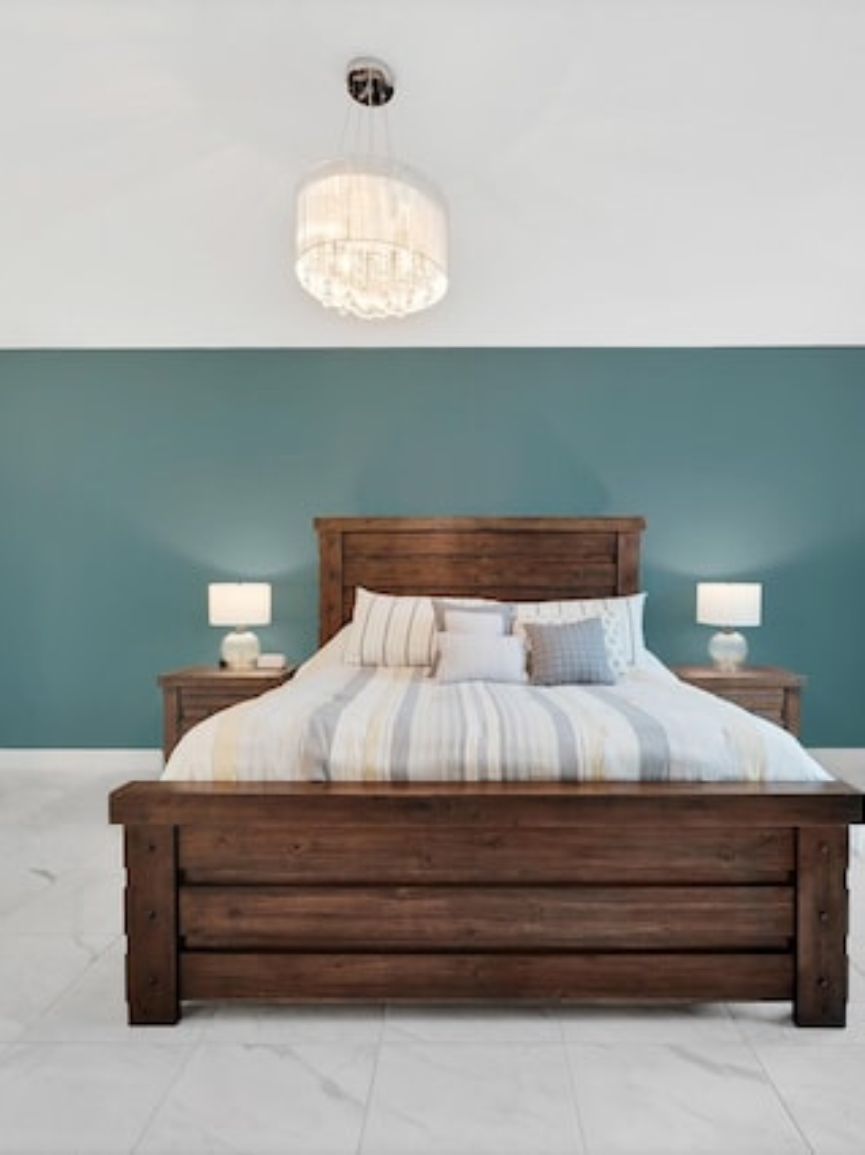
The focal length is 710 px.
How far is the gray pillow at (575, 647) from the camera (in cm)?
304.3
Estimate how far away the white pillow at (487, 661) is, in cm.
306.4
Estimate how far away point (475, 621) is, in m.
3.359
